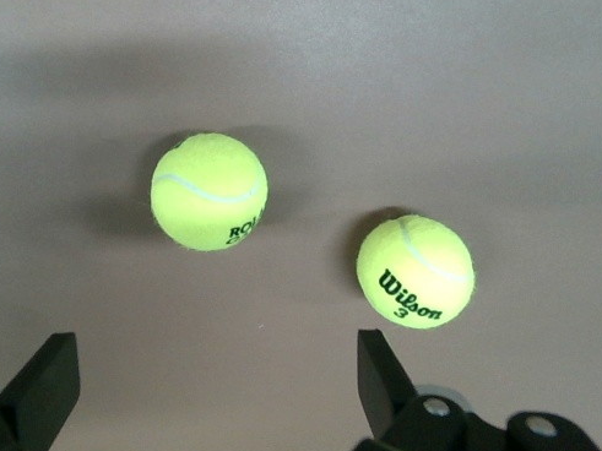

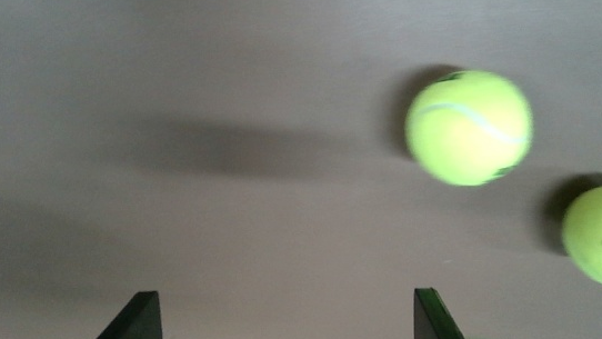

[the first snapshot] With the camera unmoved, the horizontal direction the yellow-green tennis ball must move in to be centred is right.
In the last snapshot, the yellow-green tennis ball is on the right.
